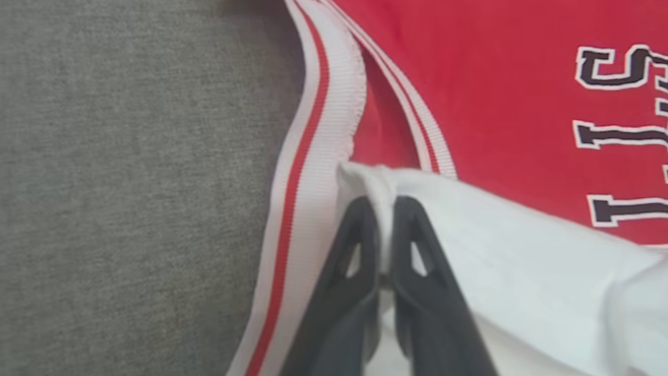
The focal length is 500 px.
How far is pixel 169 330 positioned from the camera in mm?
133

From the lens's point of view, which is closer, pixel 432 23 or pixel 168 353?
pixel 168 353

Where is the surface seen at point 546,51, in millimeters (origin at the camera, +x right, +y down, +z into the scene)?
(87, -56, 194)

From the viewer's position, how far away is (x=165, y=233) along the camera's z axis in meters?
0.139

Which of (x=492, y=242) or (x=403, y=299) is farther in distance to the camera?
(x=492, y=242)

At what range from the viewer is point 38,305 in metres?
0.127

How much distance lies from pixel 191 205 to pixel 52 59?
57 millimetres

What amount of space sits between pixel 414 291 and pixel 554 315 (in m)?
0.057

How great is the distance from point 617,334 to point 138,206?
0.420 feet

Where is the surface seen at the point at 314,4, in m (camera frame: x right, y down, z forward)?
(-0.006, -0.055, 0.150)

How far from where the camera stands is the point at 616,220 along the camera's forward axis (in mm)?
178

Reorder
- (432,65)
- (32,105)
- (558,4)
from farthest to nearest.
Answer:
(558,4), (432,65), (32,105)

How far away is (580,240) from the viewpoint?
12.6 centimetres

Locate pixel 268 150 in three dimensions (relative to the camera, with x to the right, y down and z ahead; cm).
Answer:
(-1.9, -1.1, 15.4)

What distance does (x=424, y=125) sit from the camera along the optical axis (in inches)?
6.35

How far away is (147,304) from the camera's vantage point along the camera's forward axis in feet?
0.437

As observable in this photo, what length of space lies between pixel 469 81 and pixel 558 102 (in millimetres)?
41

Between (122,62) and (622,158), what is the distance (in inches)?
7.14

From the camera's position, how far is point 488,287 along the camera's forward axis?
0.374 feet

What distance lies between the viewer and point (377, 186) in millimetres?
102

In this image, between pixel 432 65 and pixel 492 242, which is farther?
pixel 432 65

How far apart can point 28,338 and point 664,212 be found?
0.212 m

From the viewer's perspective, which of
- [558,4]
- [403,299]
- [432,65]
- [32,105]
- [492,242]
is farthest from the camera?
[558,4]
